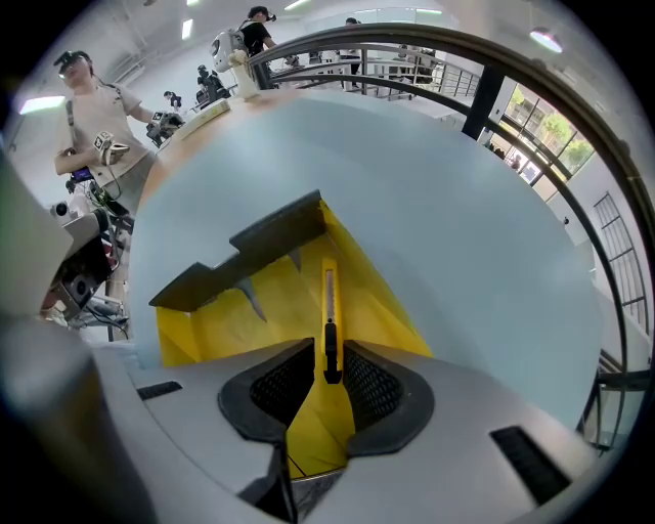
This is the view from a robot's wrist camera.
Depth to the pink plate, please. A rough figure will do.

No pink plate in view.

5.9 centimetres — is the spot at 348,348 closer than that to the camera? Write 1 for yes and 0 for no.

0

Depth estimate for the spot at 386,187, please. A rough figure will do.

18 centimetres.

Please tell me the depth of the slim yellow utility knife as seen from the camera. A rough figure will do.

12 centimetres.

